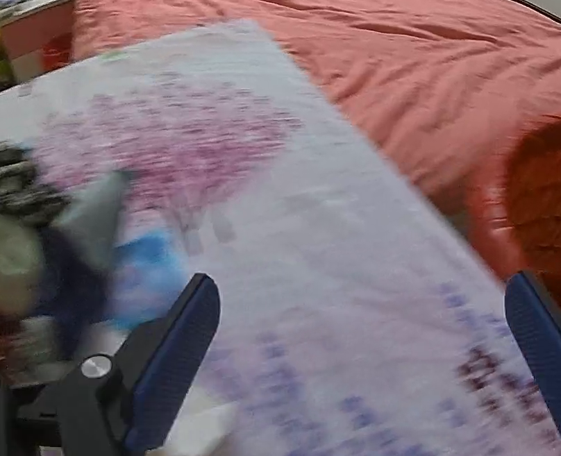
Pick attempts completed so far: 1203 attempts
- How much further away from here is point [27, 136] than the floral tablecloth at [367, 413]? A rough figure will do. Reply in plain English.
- The depth of point [27, 136] exceeds that of the floral tablecloth at [367, 413] by 158 mm.
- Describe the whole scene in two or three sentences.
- A pale surface with a pink and purple floral pattern fills much of the view, with a cluster of blurry objects on the left, including something light blue. Wrinkled coral-coloured fabric lies beyond it, and part of a rounded orange-red container shows at the right edge. Dark gripper fingers reach in from the lower left and the right.
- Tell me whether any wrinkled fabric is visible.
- Yes, there is.
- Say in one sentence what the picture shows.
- A robot gripper's dark fingers are in front of a flower-patterned surface, with blurry items on the left, coral fabric behind and an orange-red container at the right edge.
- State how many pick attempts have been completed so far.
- 1203 attempts
